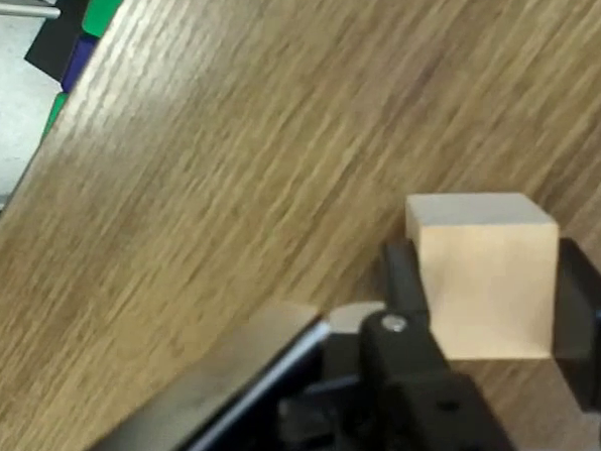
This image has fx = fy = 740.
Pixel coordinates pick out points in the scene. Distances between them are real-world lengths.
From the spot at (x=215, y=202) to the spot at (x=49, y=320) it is 0.055 meters.
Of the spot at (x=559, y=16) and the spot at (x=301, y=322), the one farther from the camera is the spot at (x=559, y=16).
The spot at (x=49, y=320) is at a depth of 0.200 meters.
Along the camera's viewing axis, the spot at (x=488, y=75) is 0.174 meters out.
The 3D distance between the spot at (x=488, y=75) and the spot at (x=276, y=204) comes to 0.061 meters.
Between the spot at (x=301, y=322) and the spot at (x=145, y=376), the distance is 0.087 meters.
